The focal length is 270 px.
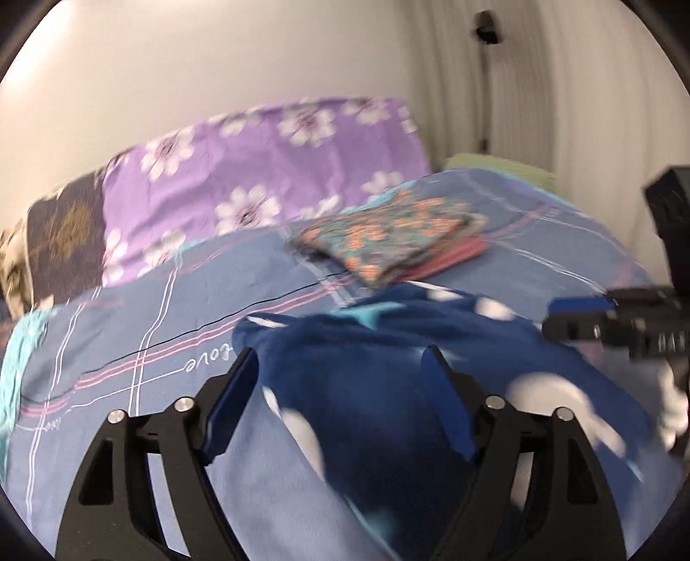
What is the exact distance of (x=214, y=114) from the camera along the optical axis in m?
0.87

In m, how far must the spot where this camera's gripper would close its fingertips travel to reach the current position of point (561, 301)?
0.18

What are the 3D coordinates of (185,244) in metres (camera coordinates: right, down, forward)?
(-0.534, -0.122, 0.783)

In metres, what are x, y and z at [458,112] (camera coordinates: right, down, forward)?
(0.619, -0.891, 1.104)

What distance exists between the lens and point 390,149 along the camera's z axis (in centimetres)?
109.6

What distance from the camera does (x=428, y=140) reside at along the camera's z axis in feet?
4.40

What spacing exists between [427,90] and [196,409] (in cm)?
168.3

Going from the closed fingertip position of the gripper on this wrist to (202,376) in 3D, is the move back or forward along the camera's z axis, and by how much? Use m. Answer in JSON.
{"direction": "forward", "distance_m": 0.130}

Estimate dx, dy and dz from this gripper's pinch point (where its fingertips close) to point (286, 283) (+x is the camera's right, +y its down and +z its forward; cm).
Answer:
(-9.2, -3.0, 30.3)

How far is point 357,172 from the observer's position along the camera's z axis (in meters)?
1.05

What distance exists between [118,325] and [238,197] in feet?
2.10

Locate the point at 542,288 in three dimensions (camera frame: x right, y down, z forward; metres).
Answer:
(0.287, 0.013, 0.300)

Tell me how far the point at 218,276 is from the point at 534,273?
23.15 inches

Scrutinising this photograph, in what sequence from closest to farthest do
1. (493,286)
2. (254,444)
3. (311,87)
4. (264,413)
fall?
1. (254,444)
2. (264,413)
3. (493,286)
4. (311,87)

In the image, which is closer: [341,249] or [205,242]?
[341,249]

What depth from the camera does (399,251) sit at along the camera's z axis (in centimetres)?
33.4

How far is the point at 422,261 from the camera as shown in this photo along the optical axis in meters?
0.35

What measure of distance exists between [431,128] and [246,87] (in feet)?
3.40

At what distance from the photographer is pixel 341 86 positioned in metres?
1.07

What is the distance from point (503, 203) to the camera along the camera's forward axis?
66.1cm

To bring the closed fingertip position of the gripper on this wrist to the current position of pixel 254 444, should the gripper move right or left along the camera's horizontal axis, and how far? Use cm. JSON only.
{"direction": "left", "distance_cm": 7.6}

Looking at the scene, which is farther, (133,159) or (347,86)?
(347,86)

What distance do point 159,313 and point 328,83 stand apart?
1232mm

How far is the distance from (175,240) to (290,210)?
1.443 feet

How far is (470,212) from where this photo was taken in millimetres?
368

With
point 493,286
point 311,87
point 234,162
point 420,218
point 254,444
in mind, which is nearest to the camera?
point 254,444

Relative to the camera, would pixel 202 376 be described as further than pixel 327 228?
No
